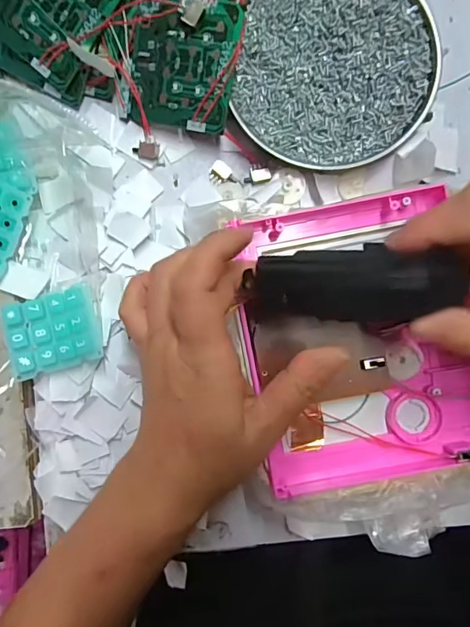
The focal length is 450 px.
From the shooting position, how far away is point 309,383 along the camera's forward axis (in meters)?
0.212

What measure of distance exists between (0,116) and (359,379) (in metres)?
0.280

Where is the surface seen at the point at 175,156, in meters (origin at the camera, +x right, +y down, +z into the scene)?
(-0.041, -0.107, 0.311)

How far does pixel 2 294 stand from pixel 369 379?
23.5cm

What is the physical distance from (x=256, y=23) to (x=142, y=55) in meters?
0.077

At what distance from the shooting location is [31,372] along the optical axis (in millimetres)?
277

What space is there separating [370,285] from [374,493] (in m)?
0.127

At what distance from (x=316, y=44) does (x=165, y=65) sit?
10.1cm

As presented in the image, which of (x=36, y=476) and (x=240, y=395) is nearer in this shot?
(x=240, y=395)

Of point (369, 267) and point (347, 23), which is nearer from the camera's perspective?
point (369, 267)

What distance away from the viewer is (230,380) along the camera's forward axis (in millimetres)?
209

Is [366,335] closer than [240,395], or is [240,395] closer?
[240,395]

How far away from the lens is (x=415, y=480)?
0.886 ft

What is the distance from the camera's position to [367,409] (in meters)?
0.282

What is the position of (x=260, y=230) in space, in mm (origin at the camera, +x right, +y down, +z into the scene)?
(15, -50, 278)

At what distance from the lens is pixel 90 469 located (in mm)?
295

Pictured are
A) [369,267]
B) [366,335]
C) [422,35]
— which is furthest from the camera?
[422,35]

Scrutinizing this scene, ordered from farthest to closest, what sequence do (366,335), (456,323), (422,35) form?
(422,35), (366,335), (456,323)

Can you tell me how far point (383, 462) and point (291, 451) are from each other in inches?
2.17

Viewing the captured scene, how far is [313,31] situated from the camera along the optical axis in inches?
11.91

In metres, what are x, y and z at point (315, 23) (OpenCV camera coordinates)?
(0.052, -0.188, 0.301)

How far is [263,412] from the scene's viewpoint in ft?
0.718

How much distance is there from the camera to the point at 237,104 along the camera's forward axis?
297 millimetres
